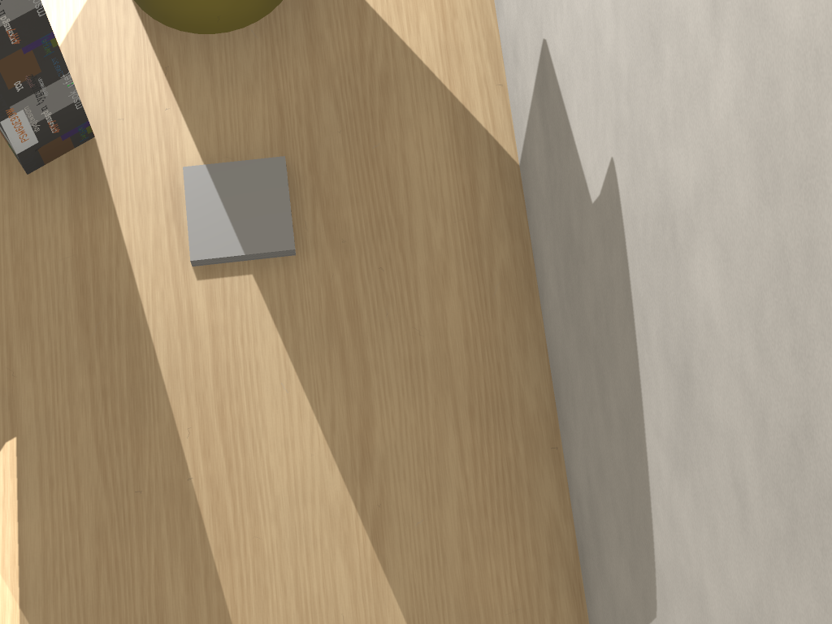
- Please compare pixel column 2, row 36 and pixel column 438, row 54 and say which is nearer to the camera.
(1) pixel column 438, row 54
(2) pixel column 2, row 36
- (2) pixel column 2, row 36
- Find out if pixel column 477, row 612 is farther than 1m from the camera
(1) No
(2) Yes
- (1) No
- dist pixel column 412, row 355 to the tile at column 238, row 211?
(1) 0.104m
(2) 0.187m
(3) 0.058m
- (1) 0.104m
